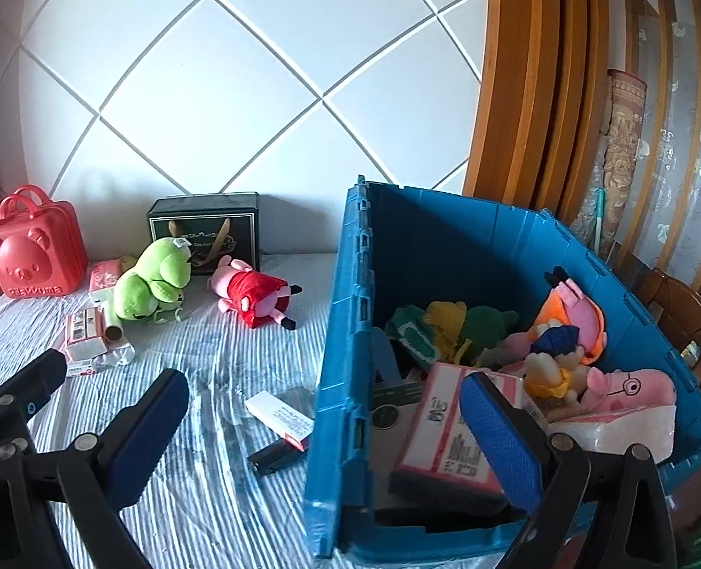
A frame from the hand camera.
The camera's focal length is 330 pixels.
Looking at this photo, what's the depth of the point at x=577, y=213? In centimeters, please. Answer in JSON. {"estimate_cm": 97.3}
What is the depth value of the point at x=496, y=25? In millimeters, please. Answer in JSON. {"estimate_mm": 599}
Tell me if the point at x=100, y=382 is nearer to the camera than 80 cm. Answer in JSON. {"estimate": true}
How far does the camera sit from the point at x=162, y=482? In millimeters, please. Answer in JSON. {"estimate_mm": 349}
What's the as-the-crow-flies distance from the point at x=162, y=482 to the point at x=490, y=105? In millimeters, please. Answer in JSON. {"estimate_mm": 1062}
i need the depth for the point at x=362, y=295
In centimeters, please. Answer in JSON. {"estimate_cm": 26.5}
